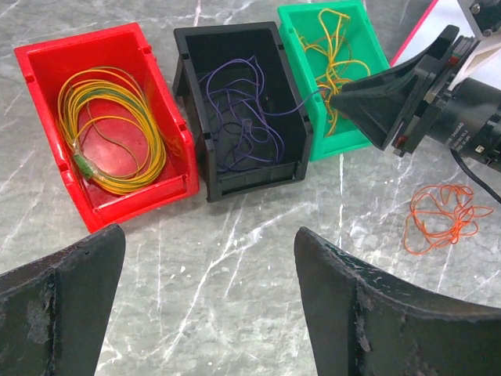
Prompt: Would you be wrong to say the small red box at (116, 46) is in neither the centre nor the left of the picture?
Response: yes

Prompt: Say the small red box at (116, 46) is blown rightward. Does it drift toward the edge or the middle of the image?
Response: the middle

